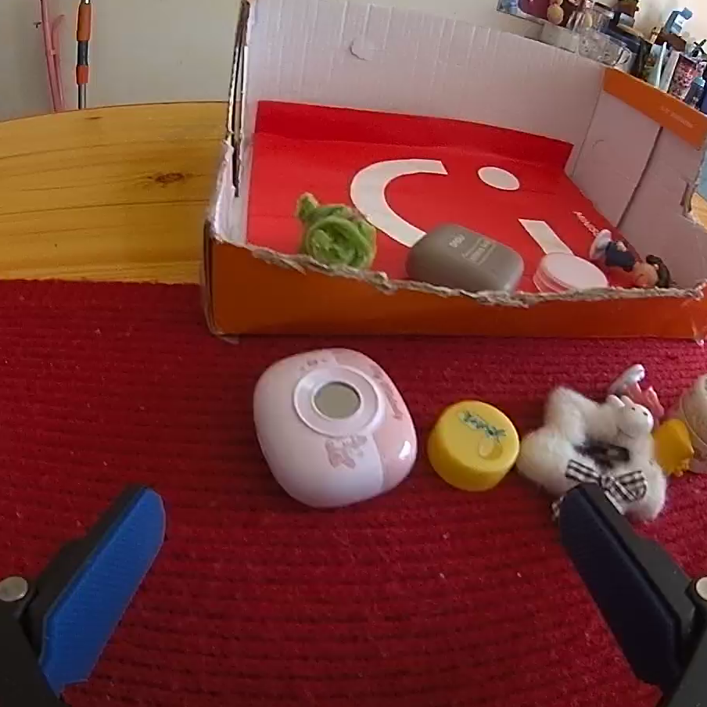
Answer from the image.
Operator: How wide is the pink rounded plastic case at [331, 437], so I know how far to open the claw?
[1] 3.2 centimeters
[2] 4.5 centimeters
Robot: [2]
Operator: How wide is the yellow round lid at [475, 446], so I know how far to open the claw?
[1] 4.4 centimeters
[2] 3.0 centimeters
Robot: [2]
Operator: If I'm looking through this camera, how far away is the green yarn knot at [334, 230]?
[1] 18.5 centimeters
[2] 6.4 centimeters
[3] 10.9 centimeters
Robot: [1]
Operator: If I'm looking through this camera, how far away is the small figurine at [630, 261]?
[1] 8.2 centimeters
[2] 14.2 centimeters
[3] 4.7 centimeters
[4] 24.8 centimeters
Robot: [4]
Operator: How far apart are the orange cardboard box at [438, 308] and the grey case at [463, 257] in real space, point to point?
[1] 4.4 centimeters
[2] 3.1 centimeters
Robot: [1]
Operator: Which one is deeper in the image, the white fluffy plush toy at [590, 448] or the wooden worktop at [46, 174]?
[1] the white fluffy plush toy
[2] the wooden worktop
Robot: [2]
